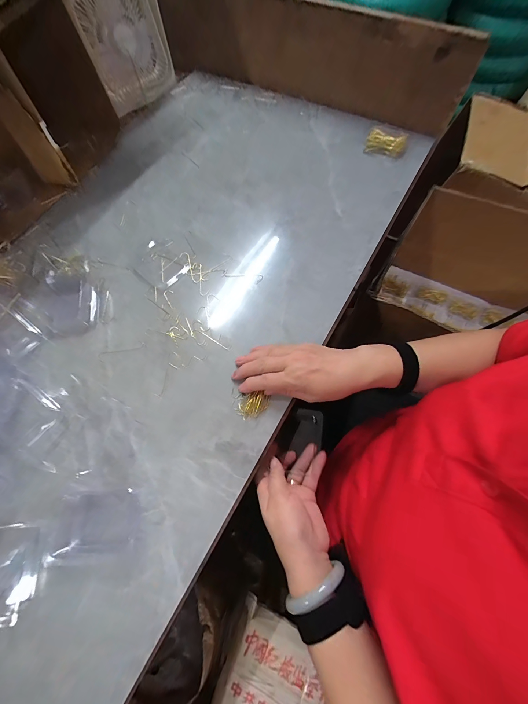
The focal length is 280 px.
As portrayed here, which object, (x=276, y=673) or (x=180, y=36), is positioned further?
(x=180, y=36)

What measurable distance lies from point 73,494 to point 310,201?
56.1 centimetres

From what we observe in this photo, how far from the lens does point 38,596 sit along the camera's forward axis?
288mm

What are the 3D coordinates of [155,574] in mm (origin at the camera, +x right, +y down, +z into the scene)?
(-115, 236, 292)

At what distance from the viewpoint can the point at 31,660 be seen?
0.886ft

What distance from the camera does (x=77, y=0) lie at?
517 millimetres

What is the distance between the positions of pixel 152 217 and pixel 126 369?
0.288 m

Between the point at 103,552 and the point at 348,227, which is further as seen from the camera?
the point at 348,227

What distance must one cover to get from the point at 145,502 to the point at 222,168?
0.580 m

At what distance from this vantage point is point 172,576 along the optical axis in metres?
0.290

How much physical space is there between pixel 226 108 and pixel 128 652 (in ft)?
3.042

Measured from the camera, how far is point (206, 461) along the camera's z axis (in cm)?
33.3

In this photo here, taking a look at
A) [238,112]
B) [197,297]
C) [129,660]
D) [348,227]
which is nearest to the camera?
[129,660]

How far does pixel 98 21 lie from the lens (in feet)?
1.792

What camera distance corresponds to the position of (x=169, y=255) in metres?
0.450

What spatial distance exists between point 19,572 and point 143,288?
36.8 centimetres

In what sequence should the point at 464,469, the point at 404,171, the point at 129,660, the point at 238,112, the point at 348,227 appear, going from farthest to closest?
the point at 238,112
the point at 404,171
the point at 348,227
the point at 129,660
the point at 464,469

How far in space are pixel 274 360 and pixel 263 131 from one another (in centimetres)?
53.2

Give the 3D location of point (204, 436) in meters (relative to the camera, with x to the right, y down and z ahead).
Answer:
(-0.074, 0.106, 0.344)

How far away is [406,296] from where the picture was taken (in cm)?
79.5

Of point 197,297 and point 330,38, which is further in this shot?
point 330,38

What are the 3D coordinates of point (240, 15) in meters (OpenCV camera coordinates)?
(-0.049, -0.702, 0.575)

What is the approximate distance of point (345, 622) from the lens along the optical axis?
260mm
